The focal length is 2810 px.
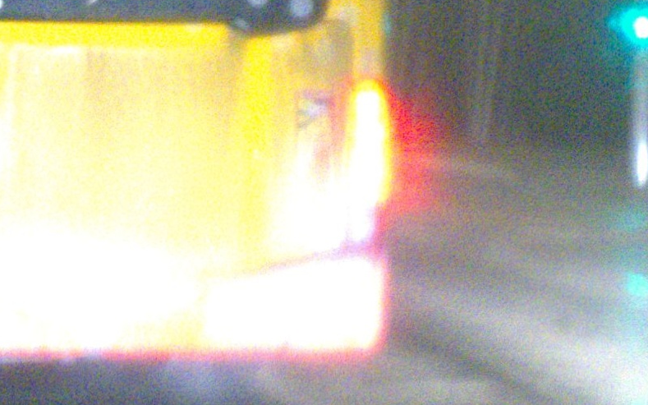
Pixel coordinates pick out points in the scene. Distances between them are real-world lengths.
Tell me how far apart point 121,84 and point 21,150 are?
472 mm

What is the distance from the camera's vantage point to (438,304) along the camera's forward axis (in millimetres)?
11227

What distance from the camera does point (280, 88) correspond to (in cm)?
1113

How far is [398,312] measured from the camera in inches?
444

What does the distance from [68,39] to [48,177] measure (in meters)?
0.54

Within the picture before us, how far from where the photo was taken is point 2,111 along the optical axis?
10.9 m

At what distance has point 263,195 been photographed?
11.1 m

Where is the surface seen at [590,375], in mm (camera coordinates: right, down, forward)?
(1365, 881, 14539)

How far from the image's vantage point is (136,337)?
36.3 ft

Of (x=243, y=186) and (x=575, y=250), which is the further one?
(x=575, y=250)

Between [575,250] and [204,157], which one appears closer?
[204,157]

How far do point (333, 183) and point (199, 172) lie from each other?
0.54m

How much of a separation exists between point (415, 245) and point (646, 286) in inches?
404

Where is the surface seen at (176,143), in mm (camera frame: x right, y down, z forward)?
(-582, -232, 11066)

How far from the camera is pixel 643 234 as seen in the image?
28.4 meters

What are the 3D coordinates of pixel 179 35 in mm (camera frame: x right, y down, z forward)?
(-568, -652, 11056)

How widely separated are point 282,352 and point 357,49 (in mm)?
1227

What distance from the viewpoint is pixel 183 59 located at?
36.3ft

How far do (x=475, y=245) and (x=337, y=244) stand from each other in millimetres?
541

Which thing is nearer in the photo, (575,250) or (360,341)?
(360,341)

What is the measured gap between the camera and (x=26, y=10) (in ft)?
36.0
